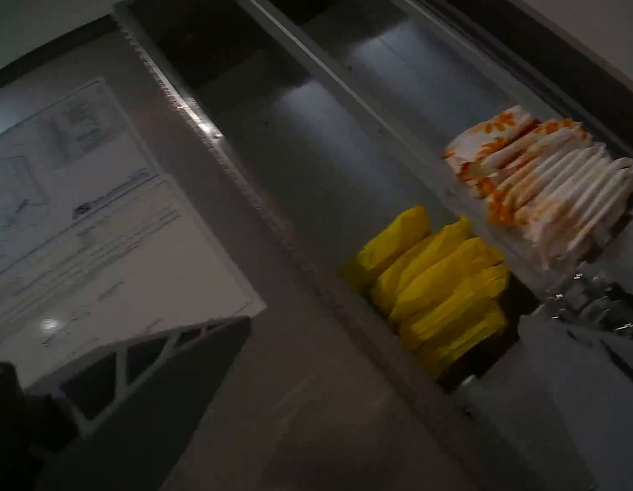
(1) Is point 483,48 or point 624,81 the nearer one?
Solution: Point 624,81.
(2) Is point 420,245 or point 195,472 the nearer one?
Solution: Point 195,472.
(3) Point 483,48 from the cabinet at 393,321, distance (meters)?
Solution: 0.269 meters.
